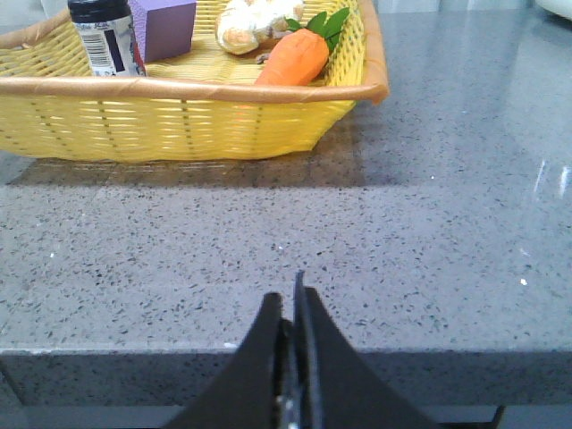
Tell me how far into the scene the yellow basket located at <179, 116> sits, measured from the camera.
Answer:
Around 244 millimetres.
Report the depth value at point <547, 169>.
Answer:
Around 282 millimetres.
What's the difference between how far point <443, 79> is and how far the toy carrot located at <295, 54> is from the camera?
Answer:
Around 93 millimetres.
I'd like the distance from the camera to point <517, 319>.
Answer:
Around 184 millimetres.
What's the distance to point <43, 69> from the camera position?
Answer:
Around 370 millimetres.
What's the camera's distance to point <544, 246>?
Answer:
Around 221 millimetres.
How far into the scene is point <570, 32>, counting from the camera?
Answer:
Around 566 millimetres.
